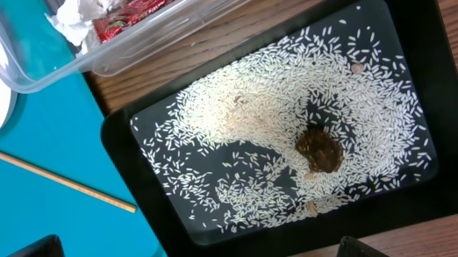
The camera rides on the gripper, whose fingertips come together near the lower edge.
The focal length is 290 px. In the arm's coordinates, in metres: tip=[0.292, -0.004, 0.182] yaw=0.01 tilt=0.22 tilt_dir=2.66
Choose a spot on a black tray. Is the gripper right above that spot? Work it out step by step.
Black tray: pixel (445, 196)
Going straight down, the gripper lands at: (238, 121)
Error right in the image ≈ 0.179 m
Error up in the image ≈ -0.053 m
Image right, in the arm's axes = (cos(yaw), sin(yaw)) = (cos(0.01), sin(0.01)) = (1.000, 0.010)
Image up, in the arm's axes = (-sin(yaw), cos(yaw)) = (-0.010, 1.000)
Move = error right * image right + error up * image up = 0.179 * (1.000, 0.010) + (-0.053) * (-0.010, 1.000) = (0.180, -0.051) m
Target = tip + move = (0.292, -0.004) + (0.180, -0.051) = (0.472, -0.055) m
Length of the move = sqrt(0.180^2 + (-0.051)^2) = 0.187 m
Lined up (within 0.02 m)? 0.187 >= 0.02, so no
